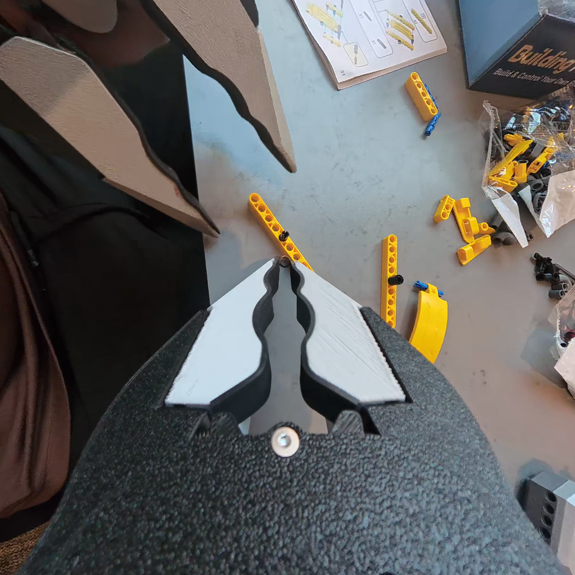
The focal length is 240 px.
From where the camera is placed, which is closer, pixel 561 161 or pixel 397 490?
pixel 397 490

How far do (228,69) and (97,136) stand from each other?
58mm

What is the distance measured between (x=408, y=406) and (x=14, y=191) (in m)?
0.325

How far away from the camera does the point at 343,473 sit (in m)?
0.047

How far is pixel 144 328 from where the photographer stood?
0.214 meters

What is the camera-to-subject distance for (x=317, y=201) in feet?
0.596

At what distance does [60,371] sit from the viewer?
0.632 ft

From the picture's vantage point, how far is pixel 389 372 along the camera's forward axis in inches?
2.81

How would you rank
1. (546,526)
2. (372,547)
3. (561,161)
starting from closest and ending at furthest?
(372,547) → (546,526) → (561,161)

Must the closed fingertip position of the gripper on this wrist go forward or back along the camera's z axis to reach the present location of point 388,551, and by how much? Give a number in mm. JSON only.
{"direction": "back", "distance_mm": 114}

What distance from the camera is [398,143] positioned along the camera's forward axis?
203mm

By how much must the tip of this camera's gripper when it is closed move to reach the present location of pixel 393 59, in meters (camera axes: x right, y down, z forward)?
(0.091, -0.181, 0.054)

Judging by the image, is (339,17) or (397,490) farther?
(339,17)

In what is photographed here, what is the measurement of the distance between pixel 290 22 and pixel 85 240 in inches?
9.84

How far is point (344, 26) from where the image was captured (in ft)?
0.650

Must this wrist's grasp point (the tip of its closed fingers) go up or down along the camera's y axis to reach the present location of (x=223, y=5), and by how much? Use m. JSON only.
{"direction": "up", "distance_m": 0.089}

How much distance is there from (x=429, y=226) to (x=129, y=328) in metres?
0.272

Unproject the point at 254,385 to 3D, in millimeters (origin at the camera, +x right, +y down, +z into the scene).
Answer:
(-9, 28, 69)

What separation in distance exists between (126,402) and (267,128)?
12.5 centimetres

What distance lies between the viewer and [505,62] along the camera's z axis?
7.81 inches

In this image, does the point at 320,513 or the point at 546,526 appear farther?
the point at 546,526

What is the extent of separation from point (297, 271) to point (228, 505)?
3.73 inches

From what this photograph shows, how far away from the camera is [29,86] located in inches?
3.13

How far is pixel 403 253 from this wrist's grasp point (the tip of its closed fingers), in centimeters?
10.4

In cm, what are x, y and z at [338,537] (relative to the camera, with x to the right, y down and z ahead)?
(0.8, 4.1, 4.0)

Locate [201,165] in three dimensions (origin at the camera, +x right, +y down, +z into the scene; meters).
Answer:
(-0.058, -0.083, 0.165)

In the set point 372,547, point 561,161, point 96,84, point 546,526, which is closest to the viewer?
point 372,547
